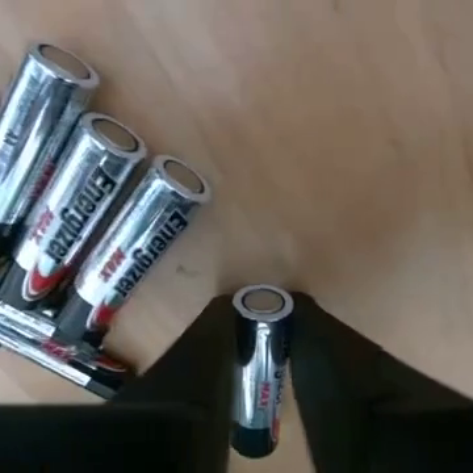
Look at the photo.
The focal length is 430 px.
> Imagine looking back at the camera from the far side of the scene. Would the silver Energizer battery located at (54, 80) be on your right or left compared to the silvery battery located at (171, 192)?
right
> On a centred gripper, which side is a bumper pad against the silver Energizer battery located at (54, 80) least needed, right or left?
right
